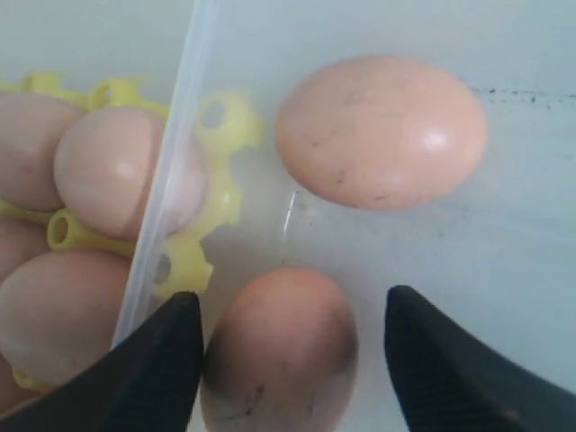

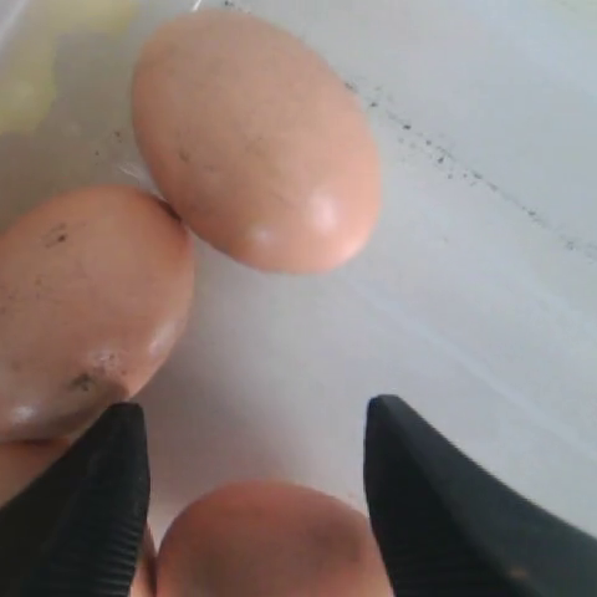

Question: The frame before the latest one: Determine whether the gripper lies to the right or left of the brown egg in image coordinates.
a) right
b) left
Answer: b) left

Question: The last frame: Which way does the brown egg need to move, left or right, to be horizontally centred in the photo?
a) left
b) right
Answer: b) right

